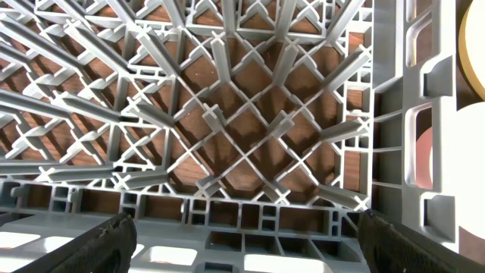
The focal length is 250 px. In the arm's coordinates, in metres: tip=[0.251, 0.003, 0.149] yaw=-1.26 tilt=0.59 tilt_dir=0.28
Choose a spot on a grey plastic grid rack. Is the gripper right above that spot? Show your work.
Grey plastic grid rack: pixel (380, 70)
Where the gripper would land: (239, 191)
Gap right in the picture ~ 0.138 m
Gap up in the picture ~ 0.119 m
Picture right, in the arm's axes = (cos(yaw), sin(yaw)) = (cos(-1.26), sin(-1.26)) = (0.306, -0.952)
Picture up, in the arm's axes = (-sin(yaw), cos(yaw)) = (0.952, 0.306)
Move = gap right * picture right + gap up * picture up = 0.138 * (0.306, -0.952) + 0.119 * (0.952, 0.306) = (0.156, -0.095) m
Target = tip + move = (0.251, 0.003) + (0.156, -0.095) = (0.407, -0.092) m
Length of the move = sqrt(0.156**2 + (-0.095)**2) = 0.183 m
Lined up (within 0.02 m)? 0.183 >= 0.02, so no
